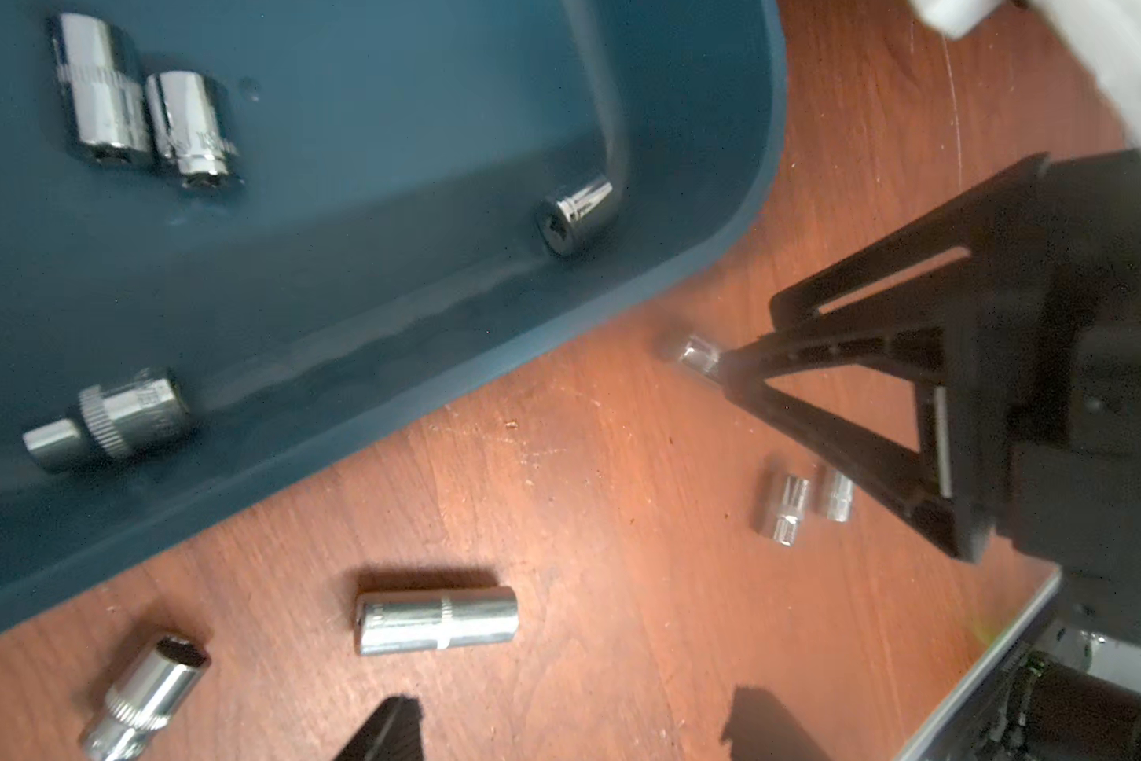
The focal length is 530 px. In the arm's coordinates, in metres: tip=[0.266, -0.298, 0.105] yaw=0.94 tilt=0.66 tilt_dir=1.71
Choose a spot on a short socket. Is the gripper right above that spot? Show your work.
Short socket: pixel (97, 67)
Going straight down, the gripper lands at: (450, 559)
Offset right in the image ≈ -0.081 m
Offset up in the image ≈ 0.121 m
Image right, in the arm's axes = (cos(yaw), sin(yaw)) = (cos(0.94), sin(0.94)) = (0.590, 0.808)
Image up, in the arm's axes = (-sin(yaw), cos(yaw)) = (-0.808, 0.590)
Move = offset right × image right + offset up × image up = -0.081 × (0.590, 0.808) + 0.121 × (-0.808, 0.590) = (-0.146, 0.006) m
New position = tip + move = (0.266, -0.298) + (-0.146, 0.006) = (0.120, -0.292) m
Distance to move = √((-0.146)² + 0.006²) = 0.146 m
Lined up (within 0.02 m)? 0.146 ≥ 0.02, so no
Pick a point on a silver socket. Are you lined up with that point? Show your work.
Silver socket: pixel (432, 620)
Going straight down, the gripper lands at: (450, 559)
Offset right in the image ≈ -0.010 m
Offset up in the image ≈ -0.011 m
Image right, in the arm's axes = (cos(yaw), sin(yaw)) = (cos(0.94), sin(0.94)) = (0.590, 0.808)
Image up, in the arm's axes = (-sin(yaw), cos(yaw)) = (-0.808, 0.590)
Move = offset right × image right + offset up × image up = -0.010 × (0.590, 0.808) + (-0.011) × (-0.808, 0.590) = (0.003, -0.015) m
New position = tip + move = (0.266, -0.298) + (0.003, -0.015) = (0.269, -0.313) m
Distance to move = √(0.003² + (-0.015)²) = 0.015 m
Lined up (within 0.02 m)? 0.015 < 0.02, so yes
